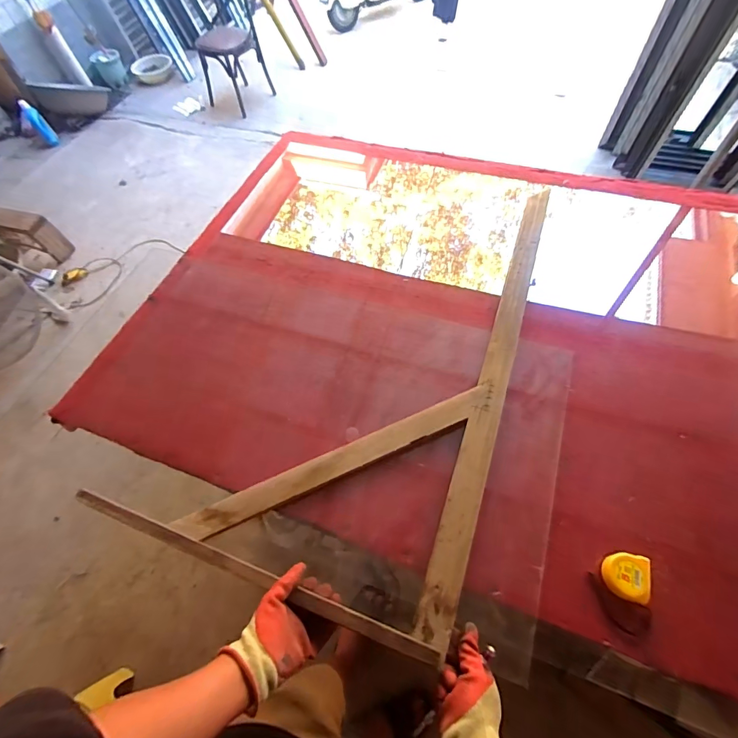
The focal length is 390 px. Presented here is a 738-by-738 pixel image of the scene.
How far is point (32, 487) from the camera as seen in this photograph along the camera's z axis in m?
1.696

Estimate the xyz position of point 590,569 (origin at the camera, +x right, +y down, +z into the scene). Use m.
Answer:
(0.384, 0.347, 0.675)

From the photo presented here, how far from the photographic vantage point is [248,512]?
0.749 m

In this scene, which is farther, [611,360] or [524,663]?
[611,360]

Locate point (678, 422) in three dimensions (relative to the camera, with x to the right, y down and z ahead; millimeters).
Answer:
(639, 110, 805)

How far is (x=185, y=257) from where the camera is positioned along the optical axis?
3.759 feet

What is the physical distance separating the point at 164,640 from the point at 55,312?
5.580 feet

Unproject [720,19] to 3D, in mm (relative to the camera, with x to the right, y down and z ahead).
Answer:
(1656, -1649, 1838)

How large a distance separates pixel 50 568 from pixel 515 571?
1837 mm

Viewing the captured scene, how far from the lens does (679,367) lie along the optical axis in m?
0.886

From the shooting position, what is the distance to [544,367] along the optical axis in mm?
887

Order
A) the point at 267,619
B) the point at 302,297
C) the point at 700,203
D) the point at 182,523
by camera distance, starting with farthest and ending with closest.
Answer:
the point at 700,203 > the point at 302,297 > the point at 182,523 > the point at 267,619

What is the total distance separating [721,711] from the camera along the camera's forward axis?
1.121 m

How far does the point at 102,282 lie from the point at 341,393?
2060 millimetres

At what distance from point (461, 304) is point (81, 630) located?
1845 millimetres

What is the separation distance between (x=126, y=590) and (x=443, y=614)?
1509mm

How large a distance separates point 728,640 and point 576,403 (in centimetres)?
43.4

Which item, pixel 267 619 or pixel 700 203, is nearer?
pixel 267 619

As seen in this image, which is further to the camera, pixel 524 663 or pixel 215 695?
pixel 524 663

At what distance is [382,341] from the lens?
0.947 m

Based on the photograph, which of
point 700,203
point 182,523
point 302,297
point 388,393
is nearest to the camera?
point 182,523

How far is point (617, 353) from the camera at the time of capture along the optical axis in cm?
91.4

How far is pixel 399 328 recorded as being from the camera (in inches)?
38.06
